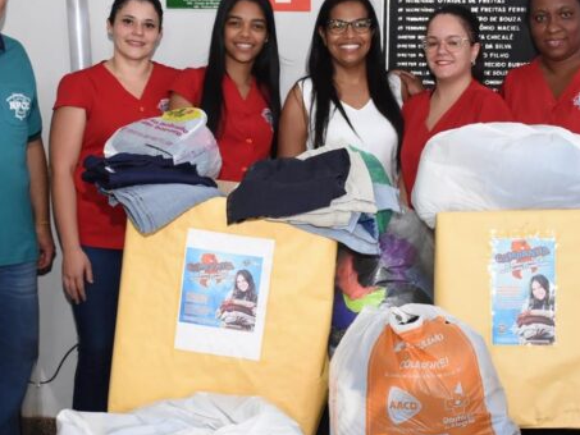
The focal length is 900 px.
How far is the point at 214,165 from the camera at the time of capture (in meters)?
2.30

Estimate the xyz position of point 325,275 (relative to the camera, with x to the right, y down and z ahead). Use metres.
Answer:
(0.08, 0.13, 2.02)

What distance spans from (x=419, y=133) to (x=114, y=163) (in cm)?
92

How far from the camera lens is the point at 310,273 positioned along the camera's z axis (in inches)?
79.3

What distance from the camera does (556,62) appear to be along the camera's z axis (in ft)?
8.89

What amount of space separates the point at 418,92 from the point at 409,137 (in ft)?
0.85

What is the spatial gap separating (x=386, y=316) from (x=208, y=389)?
0.45m

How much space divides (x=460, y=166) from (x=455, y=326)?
39cm

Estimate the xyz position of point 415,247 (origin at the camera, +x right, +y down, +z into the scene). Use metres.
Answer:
(0.32, 0.08, 2.25)

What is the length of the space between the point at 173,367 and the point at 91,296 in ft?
2.51

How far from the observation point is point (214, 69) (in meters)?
2.74

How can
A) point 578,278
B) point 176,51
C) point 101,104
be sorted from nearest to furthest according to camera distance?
point 578,278, point 101,104, point 176,51

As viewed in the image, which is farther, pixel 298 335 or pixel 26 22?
pixel 26 22

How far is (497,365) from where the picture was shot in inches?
78.9

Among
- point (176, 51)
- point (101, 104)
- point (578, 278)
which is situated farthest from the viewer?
point (176, 51)

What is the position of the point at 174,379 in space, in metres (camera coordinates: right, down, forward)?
(-0.26, 0.37, 2.06)

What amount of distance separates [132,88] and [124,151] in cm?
62

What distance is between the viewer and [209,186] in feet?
7.22

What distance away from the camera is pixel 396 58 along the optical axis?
3.15 meters

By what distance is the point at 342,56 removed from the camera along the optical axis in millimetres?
2712

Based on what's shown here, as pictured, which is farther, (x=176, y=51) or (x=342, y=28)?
(x=176, y=51)

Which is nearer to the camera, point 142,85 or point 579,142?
point 579,142

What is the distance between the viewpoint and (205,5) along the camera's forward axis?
317cm
